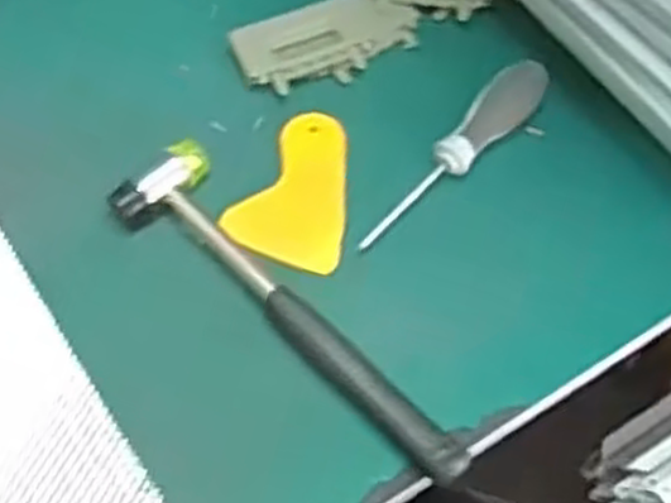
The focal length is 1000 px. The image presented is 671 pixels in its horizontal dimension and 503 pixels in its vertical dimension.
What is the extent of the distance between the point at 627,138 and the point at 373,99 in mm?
151

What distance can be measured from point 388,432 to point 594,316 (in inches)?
6.02

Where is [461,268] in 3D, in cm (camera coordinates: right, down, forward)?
(7.4, 1.0, 59.3)

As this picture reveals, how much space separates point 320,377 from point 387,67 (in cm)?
20.8

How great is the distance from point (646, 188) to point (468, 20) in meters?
0.154

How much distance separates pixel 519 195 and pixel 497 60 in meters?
0.092

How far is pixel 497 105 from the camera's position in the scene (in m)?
0.597

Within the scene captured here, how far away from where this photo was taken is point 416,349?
584 millimetres

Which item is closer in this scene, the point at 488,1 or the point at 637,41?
the point at 637,41

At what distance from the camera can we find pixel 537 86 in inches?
23.75

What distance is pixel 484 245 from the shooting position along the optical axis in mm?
594

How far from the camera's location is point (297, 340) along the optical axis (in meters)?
0.530

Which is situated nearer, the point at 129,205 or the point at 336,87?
the point at 129,205

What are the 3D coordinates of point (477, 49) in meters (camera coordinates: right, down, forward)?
(0.089, -0.127, 0.630)

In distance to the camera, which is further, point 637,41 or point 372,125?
point 372,125

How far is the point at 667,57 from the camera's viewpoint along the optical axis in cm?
52.2

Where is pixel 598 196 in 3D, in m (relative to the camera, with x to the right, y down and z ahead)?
(0.152, -0.032, 0.590)

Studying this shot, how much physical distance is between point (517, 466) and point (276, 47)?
687 millimetres

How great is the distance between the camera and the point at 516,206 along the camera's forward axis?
1.950 ft

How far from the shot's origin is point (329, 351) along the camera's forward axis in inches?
20.72

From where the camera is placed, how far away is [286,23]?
24.76 inches
